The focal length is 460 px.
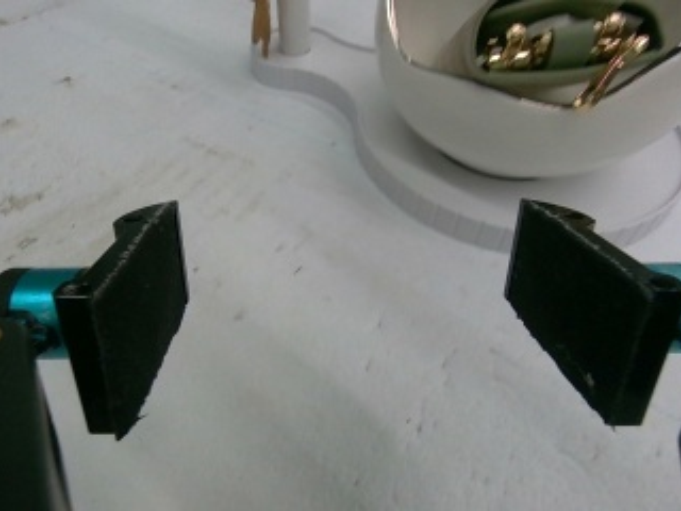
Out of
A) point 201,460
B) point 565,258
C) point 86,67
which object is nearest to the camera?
point 565,258

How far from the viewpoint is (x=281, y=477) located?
0.478 ft

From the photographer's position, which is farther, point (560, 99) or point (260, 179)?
point (260, 179)

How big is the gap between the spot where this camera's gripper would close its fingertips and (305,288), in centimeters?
8.2

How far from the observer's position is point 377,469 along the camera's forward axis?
0.489 ft

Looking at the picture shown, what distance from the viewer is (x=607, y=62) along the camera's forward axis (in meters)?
0.155

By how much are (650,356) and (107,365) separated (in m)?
0.087

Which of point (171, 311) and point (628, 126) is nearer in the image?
point (171, 311)

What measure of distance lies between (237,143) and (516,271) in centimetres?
18.2

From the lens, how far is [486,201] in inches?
8.30

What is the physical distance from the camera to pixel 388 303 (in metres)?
0.189

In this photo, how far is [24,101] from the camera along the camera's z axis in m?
0.275

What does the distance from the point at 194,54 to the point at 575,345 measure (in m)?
0.309

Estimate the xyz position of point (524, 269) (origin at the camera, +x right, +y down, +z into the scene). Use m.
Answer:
(0.042, 0.003, 0.109)

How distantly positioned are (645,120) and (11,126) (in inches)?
12.40

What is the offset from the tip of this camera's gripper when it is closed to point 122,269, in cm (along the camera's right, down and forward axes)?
(-3.8, -0.4, -3.7)

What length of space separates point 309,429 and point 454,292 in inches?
3.20

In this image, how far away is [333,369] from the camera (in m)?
0.170

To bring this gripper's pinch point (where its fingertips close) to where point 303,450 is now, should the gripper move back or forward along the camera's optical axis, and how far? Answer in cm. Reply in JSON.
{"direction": "forward", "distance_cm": 3.9}

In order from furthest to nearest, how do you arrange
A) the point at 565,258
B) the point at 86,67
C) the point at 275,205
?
the point at 86,67
the point at 275,205
the point at 565,258

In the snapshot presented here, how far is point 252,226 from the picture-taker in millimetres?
213

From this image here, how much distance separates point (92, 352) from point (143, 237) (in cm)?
2.5

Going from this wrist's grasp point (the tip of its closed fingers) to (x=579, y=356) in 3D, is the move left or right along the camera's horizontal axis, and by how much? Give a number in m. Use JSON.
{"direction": "right", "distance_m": 0.044}

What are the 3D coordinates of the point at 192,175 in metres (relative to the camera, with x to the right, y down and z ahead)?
(-0.076, -0.041, 0.234)

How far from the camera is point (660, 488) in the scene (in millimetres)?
150

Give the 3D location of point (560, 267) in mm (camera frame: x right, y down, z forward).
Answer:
(44, 2, 96)

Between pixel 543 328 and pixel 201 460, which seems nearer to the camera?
pixel 543 328
